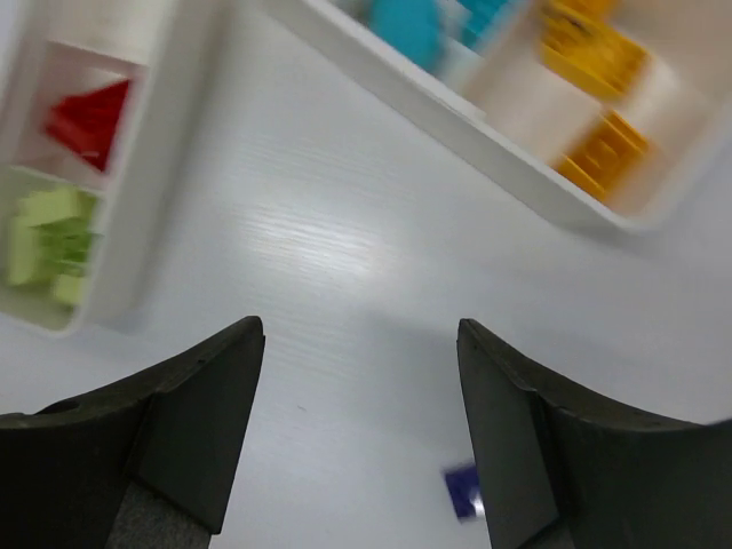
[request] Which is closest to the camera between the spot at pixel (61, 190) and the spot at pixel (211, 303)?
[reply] the spot at pixel (61, 190)
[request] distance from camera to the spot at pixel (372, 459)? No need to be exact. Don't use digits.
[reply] thirty centimetres
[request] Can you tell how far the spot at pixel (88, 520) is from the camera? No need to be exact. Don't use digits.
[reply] six centimetres
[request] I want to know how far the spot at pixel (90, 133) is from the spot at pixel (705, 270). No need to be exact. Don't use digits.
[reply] forty centimetres
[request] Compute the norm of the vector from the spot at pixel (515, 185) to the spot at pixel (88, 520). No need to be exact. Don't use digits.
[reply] twenty-seven centimetres
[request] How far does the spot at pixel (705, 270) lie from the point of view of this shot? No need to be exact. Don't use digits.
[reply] twenty-eight centimetres
